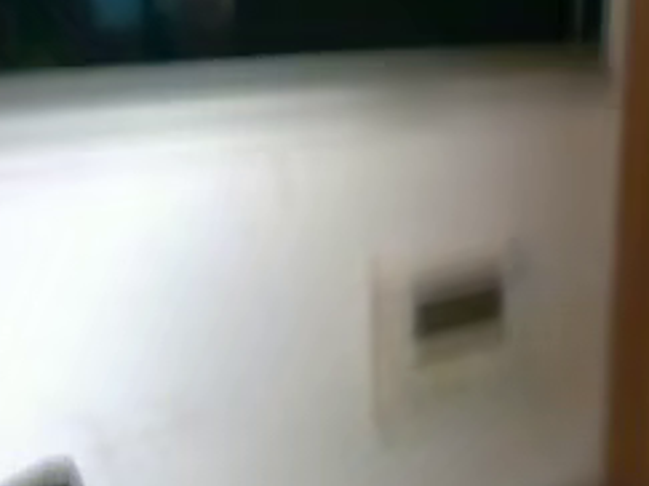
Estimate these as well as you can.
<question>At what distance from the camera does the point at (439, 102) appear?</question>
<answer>594 mm</answer>
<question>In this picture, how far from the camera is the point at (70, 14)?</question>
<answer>524 mm</answer>
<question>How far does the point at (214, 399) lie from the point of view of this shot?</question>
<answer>594 mm</answer>
